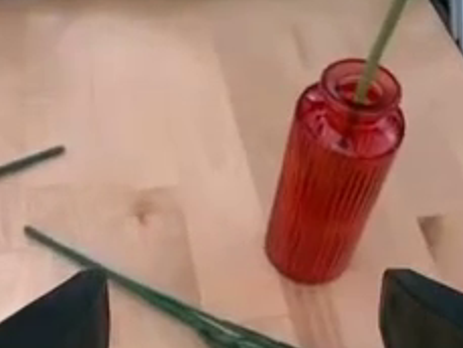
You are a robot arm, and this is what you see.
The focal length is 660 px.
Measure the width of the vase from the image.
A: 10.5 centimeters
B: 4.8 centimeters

B: 4.8 centimeters

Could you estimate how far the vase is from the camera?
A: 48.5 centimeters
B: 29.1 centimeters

B: 29.1 centimeters

